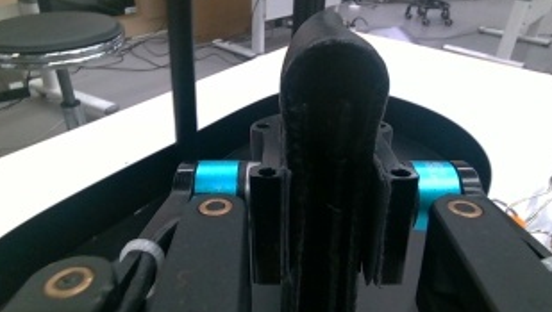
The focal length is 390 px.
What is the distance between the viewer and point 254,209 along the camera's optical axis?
82mm

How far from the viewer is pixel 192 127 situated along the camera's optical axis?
20.6 centimetres

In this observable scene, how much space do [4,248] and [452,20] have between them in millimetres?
3527

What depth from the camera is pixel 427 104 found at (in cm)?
35.1

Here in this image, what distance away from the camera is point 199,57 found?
219.1 cm

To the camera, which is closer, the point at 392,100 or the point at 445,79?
the point at 392,100

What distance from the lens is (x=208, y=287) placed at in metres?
0.055

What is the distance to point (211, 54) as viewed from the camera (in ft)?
7.332

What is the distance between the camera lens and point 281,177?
0.080m

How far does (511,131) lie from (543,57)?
2627 mm

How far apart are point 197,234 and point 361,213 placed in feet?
0.123

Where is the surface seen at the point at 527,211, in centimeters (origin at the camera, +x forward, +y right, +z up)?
(22.9, 15.1, -3.3)

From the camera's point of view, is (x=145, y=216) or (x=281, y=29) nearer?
(x=145, y=216)

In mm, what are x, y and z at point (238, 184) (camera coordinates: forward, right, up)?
(89, -8, -6)

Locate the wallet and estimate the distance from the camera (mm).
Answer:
(333,138), 81 mm

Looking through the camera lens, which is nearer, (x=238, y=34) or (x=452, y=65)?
(x=452, y=65)

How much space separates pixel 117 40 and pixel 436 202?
994 millimetres

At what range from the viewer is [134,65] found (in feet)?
6.957
